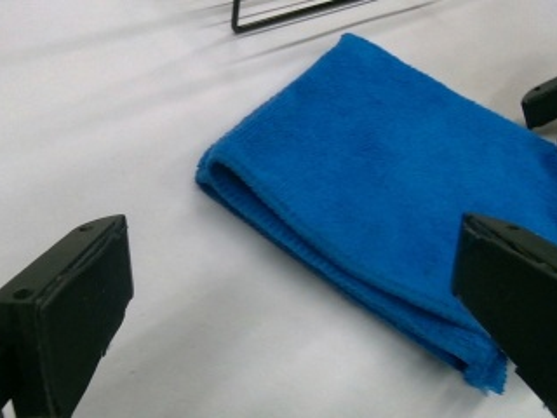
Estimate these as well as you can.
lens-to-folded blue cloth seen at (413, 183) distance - 18.9 cm
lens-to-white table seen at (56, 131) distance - 17.2 cm
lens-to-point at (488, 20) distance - 32.8 cm
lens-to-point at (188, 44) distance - 22.8 cm
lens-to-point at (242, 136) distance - 17.7 cm
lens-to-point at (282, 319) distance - 14.6 cm
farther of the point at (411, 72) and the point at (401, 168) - The point at (411, 72)
